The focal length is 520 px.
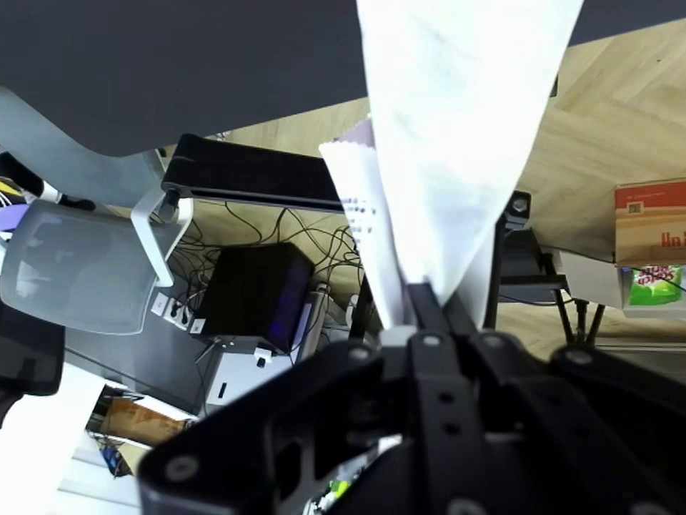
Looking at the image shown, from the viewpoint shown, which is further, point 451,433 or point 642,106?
point 642,106

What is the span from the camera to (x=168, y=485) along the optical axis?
81 millimetres

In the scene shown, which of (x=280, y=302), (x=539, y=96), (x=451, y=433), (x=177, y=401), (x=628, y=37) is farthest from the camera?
(x=177, y=401)

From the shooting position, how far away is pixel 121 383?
264.4 centimetres

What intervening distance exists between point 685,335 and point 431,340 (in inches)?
98.79

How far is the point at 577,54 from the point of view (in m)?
1.333

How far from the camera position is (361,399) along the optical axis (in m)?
0.119

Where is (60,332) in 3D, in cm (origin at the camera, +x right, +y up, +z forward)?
(-107.1, -28.3, 198.1)

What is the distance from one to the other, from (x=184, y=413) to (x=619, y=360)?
9.923ft

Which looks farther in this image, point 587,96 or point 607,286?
point 607,286

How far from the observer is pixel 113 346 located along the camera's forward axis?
2.604 metres

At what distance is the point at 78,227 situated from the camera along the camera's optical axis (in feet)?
5.429

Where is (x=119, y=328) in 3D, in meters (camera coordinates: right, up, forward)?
(-0.644, -0.206, 1.510)

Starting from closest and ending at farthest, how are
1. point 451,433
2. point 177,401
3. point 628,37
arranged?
1. point 451,433
2. point 628,37
3. point 177,401

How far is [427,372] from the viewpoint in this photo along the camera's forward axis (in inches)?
4.31

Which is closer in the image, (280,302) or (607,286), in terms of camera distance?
(607,286)

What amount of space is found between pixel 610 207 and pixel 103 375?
2363 millimetres

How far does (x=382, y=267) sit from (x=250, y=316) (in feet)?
7.635

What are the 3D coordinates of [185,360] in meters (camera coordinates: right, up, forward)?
(-0.881, -0.574, 2.927)

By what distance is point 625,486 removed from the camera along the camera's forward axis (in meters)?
0.075

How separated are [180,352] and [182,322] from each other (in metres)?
0.162

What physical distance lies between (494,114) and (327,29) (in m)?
0.373

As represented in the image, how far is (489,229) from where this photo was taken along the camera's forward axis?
0.564ft
